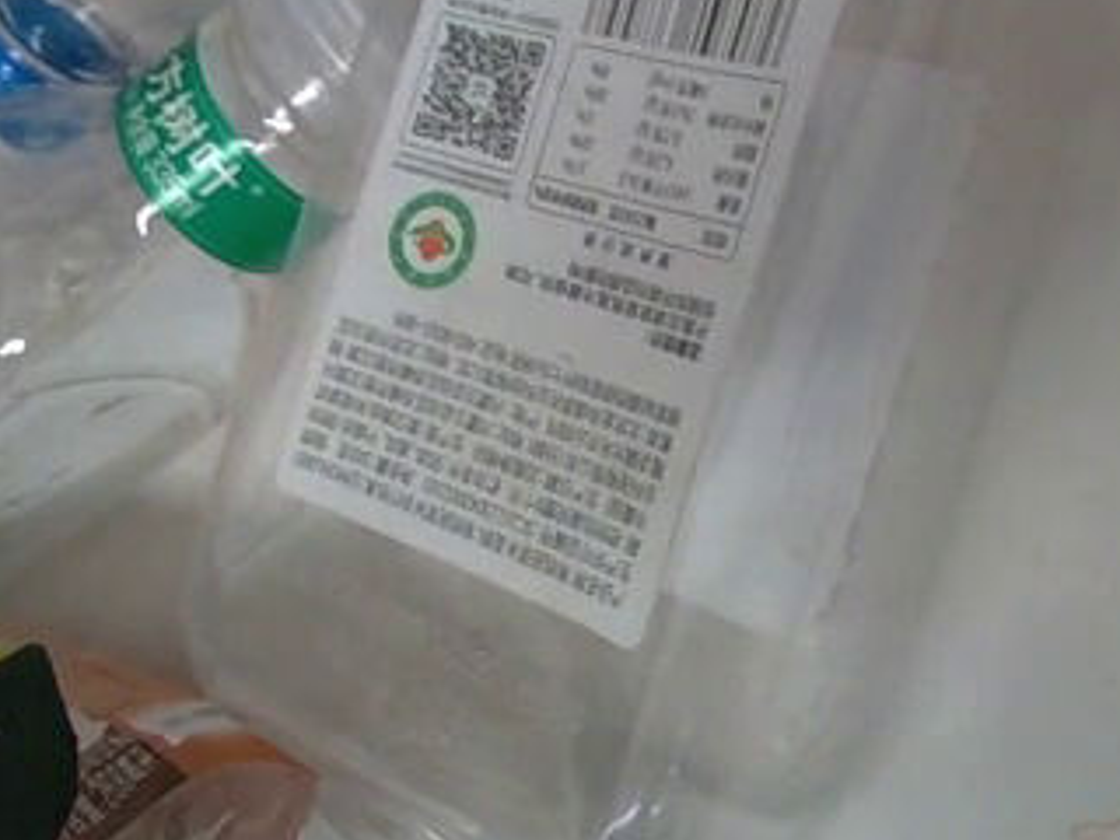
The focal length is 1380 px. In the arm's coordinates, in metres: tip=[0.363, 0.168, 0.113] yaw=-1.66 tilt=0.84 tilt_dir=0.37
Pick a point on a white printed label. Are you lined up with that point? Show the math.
White printed label: at (551, 250)
Going straight down, the gripper lands at: (1069, 666)
Offset right in the picture ~ -0.049 m
Offset up in the picture ~ 0.049 m
Picture right, in the arm's axes = (cos(yaw), sin(yaw)) = (cos(-1.66), sin(-1.66)) = (-0.089, -0.996)
Picture up, in the arm's axes = (-sin(yaw), cos(yaw)) = (0.996, -0.089)
Move = offset right * picture right + offset up * picture up = -0.049 * (-0.089, -0.996) + 0.049 * (0.996, -0.089) = (0.053, 0.044) m
Target = tip + move = (0.363, 0.168) + (0.053, 0.044) = (0.416, 0.212) m
Distance to move = sqrt(0.053**2 + 0.044**2) = 0.069 m
Lined up (within 0.02 m)? 0.069 >= 0.02, so no
